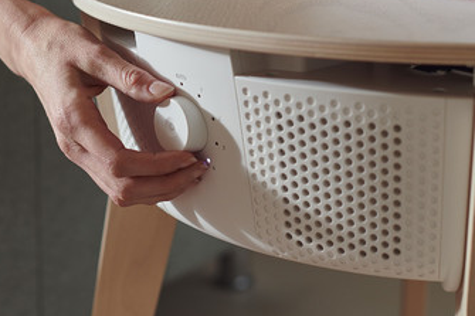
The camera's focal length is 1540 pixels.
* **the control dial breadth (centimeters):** 5
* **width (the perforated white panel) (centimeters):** 18
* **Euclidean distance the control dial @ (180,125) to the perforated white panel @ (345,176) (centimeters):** 13
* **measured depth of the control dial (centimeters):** 116
